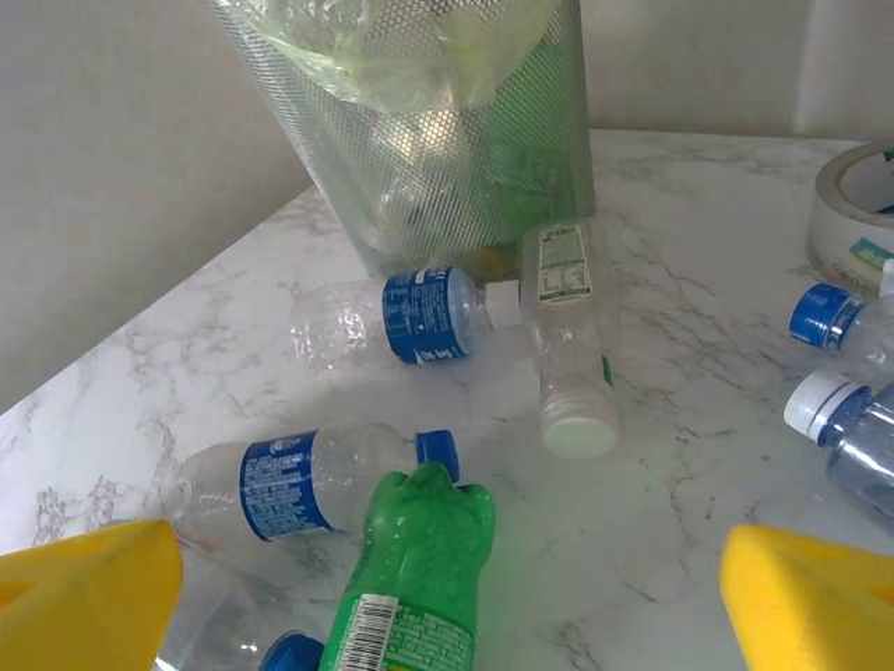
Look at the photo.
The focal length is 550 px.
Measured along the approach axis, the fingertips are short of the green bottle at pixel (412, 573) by 9.4cm.
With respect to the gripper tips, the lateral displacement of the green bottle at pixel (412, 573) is 1.6cm left.
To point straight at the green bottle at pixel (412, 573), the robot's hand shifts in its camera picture down.
